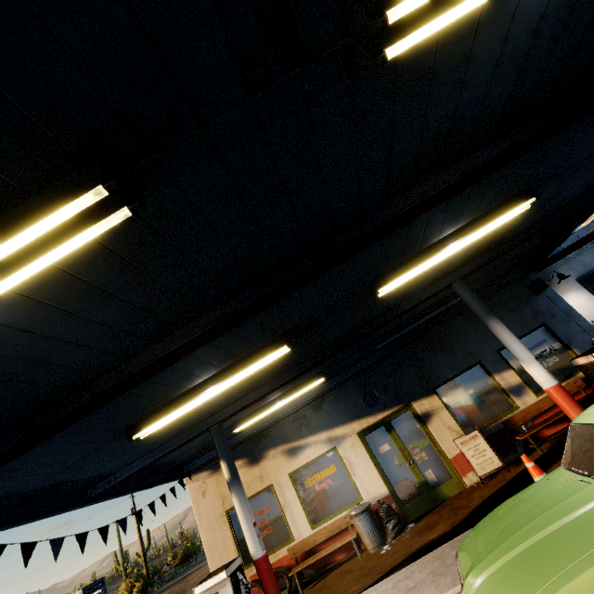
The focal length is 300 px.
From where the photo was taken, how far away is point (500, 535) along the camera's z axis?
10.5ft

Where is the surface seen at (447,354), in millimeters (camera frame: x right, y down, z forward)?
(4828, 1827, 9508)

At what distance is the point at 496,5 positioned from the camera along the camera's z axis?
6.53 feet

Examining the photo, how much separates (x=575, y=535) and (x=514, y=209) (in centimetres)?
423

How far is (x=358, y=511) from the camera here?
788 centimetres

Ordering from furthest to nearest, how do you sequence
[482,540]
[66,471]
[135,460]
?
[135,460], [66,471], [482,540]

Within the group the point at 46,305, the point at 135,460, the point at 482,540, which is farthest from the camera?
the point at 135,460

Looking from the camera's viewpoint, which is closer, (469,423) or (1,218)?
(1,218)

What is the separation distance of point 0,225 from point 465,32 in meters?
3.11

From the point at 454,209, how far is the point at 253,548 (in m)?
6.79

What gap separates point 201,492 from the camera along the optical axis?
9.66 m

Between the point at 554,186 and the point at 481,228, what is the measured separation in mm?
1912

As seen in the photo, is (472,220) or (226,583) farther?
(226,583)

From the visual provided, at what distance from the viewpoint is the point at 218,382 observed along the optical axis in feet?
15.9

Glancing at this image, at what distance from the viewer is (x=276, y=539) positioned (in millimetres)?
8742

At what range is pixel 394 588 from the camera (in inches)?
199

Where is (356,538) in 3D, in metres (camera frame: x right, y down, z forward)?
(1.64, 6.64, 8.16)

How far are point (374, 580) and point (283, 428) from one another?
4463 mm

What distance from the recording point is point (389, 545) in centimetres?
744

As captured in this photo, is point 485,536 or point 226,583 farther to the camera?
point 226,583

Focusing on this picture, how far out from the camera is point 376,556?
23.8ft

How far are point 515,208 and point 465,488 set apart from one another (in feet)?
24.9

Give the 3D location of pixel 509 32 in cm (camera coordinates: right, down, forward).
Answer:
(158, -197, 221)
